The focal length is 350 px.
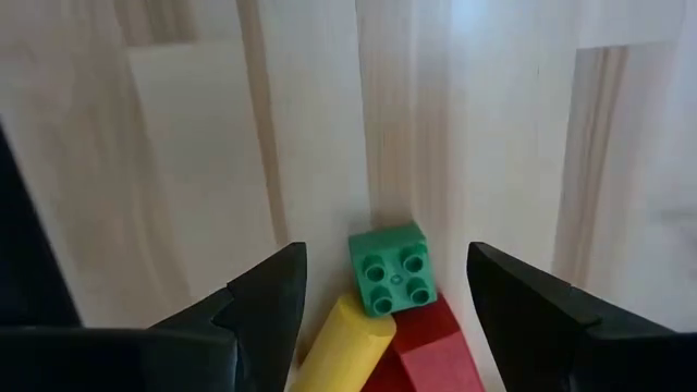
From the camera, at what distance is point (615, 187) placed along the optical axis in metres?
0.16

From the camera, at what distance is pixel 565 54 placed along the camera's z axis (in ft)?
0.47

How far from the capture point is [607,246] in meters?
0.17

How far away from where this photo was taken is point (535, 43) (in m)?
0.14

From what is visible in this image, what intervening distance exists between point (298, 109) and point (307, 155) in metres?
0.02

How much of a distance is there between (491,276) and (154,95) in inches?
5.28

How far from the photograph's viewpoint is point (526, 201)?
0.531ft

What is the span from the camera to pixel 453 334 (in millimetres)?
154

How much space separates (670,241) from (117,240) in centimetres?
26.3

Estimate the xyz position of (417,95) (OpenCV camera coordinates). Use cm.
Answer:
(2.6, -4.1, 14.2)

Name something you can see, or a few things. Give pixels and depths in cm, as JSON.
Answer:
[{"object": "green block", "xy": [390, 267], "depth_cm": 14.8}, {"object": "red block", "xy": [436, 348], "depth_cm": 15.4}, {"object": "yellow cylinder", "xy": [343, 343], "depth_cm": 15.6}]

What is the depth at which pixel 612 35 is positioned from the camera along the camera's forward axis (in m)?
0.14

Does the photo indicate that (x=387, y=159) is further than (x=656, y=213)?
No

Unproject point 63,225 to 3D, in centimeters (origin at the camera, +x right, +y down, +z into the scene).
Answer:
(-12.2, 1.2, 14.6)

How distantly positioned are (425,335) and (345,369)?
0.04 meters

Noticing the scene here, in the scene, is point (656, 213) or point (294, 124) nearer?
point (294, 124)

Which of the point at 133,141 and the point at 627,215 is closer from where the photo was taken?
the point at 133,141

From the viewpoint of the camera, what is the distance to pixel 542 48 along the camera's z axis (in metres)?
0.14
